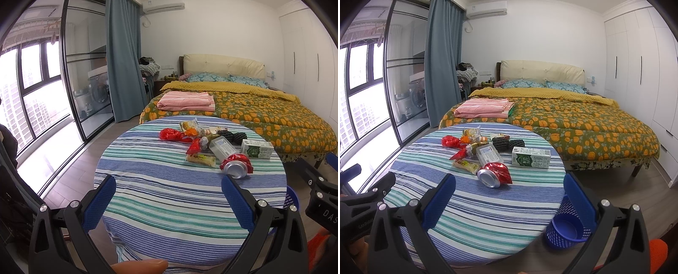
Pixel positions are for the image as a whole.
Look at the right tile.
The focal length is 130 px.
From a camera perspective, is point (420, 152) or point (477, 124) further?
point (477, 124)

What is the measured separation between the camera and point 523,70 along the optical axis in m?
2.16

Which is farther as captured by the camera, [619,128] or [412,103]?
[412,103]

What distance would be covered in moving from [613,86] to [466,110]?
2.77 m

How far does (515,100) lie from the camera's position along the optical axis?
1.11 meters

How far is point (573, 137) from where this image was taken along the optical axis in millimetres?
653

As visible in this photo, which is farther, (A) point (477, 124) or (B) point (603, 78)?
(B) point (603, 78)

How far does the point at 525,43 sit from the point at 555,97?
5.294ft

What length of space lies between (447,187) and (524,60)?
2.55 metres

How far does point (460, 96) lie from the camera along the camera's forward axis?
7.231 feet

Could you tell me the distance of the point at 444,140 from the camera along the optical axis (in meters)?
0.49

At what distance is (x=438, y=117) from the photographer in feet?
5.92

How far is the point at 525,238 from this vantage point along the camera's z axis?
0.20 m

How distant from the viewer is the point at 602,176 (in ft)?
2.92

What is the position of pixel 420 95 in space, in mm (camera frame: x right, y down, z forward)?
(-1776, -882, 2057)

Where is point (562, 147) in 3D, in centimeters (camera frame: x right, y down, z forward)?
(27.9, 4.3, 64.1)

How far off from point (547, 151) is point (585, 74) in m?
2.65
